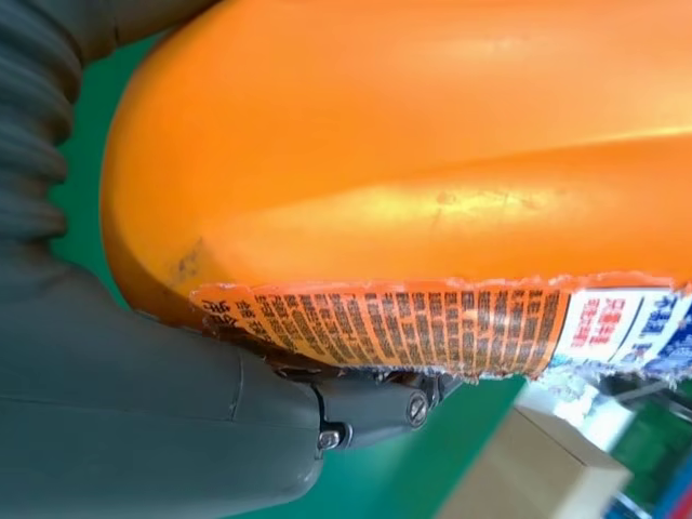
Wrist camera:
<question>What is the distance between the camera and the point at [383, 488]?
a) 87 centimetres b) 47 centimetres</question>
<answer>b)</answer>
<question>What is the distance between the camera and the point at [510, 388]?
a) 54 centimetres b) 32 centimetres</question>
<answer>a)</answer>
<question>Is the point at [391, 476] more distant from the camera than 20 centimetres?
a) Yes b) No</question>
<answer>a)</answer>
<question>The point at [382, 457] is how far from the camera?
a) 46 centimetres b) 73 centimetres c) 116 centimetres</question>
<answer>a)</answer>
